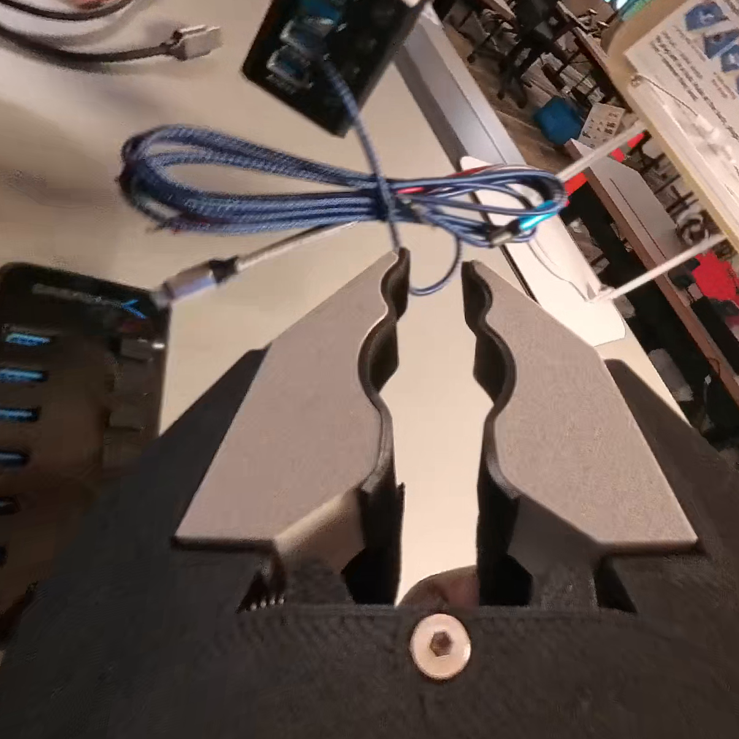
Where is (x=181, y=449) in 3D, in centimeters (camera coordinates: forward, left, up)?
(8.4, 2.8, -1.1)

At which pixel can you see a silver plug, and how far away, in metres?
(197, 283), 0.170 metres

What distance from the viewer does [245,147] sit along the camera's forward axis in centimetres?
15.6

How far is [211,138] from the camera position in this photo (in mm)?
151

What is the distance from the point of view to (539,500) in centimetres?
7.0

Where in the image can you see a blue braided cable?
[298,183]

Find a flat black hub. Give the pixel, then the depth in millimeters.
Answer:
(12, 451), 150 millimeters

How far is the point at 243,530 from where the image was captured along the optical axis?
2.82 inches

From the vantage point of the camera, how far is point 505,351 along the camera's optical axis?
3.79 inches

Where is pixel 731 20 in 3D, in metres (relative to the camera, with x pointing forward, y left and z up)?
(0.377, -0.336, 0.325)

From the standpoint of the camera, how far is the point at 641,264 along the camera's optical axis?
5.083 feet

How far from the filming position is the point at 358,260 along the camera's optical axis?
0.307 m

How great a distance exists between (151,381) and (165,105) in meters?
0.181

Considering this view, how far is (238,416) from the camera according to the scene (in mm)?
88

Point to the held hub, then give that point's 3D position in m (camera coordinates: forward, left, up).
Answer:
(362, 24), at (0.183, 0.002, 0.138)
